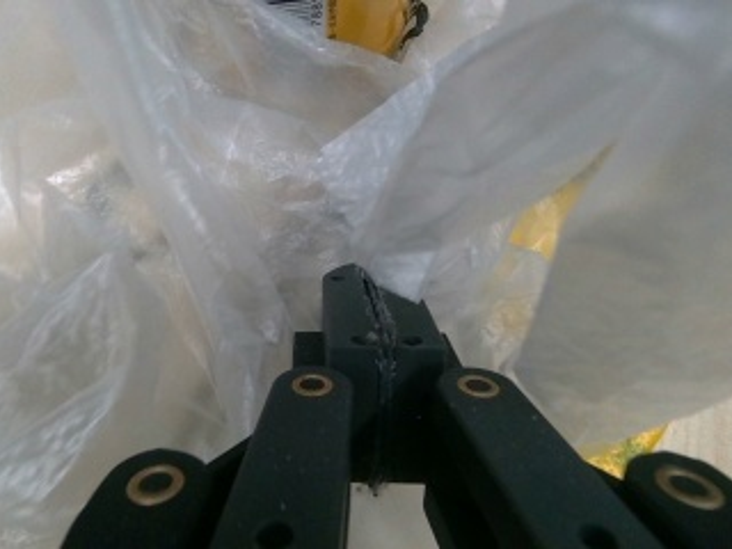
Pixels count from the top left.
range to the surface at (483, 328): 133 millimetres.
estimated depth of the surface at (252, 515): 49 millimetres.
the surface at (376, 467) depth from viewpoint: 81 millimetres.
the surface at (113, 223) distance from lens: 130 millimetres.
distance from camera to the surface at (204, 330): 129 millimetres.
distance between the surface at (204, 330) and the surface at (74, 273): 37 millimetres.
